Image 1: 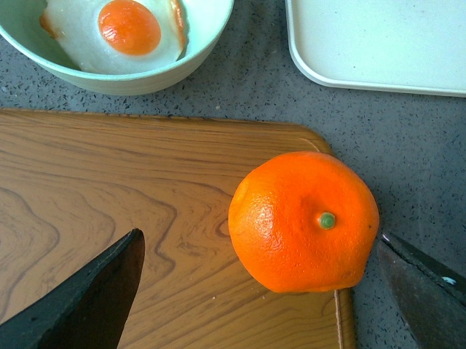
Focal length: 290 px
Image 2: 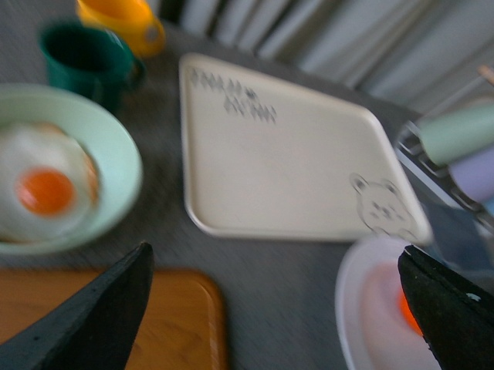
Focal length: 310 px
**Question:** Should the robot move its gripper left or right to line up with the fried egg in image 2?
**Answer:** Left.

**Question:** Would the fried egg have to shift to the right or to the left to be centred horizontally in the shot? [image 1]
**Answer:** Right.

